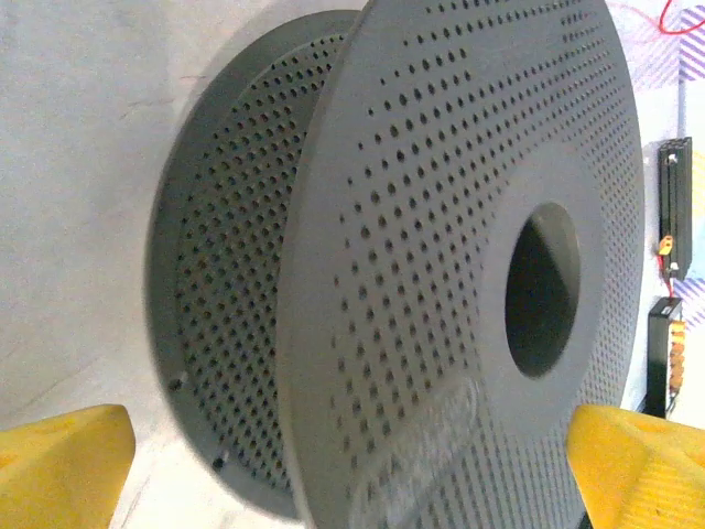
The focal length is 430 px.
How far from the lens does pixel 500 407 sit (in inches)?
4.43

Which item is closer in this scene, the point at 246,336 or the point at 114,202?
the point at 114,202

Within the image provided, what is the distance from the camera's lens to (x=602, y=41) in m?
0.142

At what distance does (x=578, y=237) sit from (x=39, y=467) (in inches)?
6.11

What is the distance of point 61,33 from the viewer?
9.8cm

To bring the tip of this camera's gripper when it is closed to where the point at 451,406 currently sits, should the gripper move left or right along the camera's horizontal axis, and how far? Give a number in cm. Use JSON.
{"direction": "right", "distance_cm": 2.3}

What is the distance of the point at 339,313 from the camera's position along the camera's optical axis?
72 millimetres

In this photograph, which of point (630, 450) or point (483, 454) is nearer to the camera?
point (630, 450)

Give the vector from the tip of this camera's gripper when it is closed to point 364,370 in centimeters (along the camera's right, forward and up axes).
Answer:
(0.2, -1.4, 1.6)

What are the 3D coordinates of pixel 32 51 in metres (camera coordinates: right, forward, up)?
(-0.069, 0.095, 0.047)

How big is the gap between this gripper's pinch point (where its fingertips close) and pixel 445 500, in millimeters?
29

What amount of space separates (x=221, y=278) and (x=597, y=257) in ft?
0.432

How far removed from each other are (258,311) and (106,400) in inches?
1.85

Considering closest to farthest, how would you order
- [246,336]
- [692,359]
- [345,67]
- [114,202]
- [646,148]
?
1. [345,67]
2. [114,202]
3. [246,336]
4. [646,148]
5. [692,359]

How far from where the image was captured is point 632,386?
0.457 metres

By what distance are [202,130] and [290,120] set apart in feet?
0.101

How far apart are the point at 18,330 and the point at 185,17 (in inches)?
3.53

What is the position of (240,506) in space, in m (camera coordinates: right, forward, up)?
(-0.034, 0.139, -0.078)

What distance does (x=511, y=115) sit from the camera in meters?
0.105

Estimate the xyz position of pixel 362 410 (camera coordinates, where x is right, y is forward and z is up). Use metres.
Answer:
(0.003, 0.077, -0.026)

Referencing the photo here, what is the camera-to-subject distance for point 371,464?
8.0 centimetres

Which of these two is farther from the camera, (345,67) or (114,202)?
(114,202)

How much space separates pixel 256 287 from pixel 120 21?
0.078m

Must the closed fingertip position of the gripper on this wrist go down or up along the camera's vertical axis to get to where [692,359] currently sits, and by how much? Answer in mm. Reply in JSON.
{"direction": "down", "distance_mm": 103}

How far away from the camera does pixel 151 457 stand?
11.9cm

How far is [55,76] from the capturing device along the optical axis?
98 millimetres

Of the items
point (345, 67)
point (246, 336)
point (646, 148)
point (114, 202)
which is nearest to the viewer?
point (345, 67)
